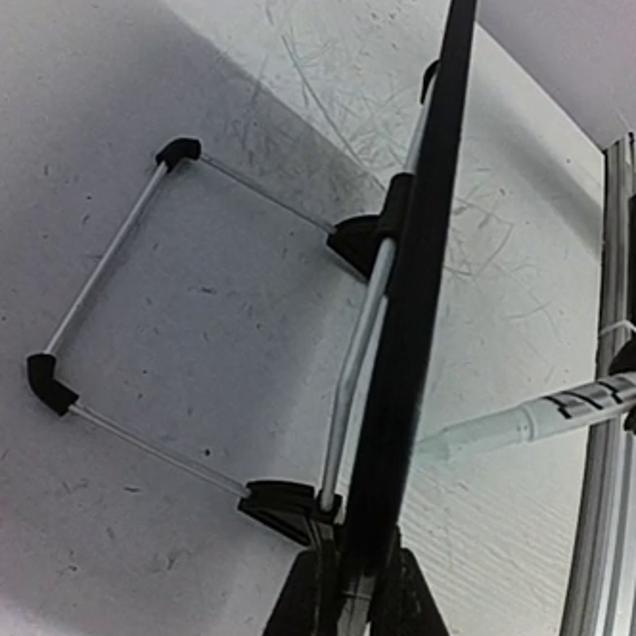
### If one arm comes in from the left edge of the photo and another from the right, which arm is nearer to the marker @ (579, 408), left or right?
right

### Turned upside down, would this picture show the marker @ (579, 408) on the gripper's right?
no

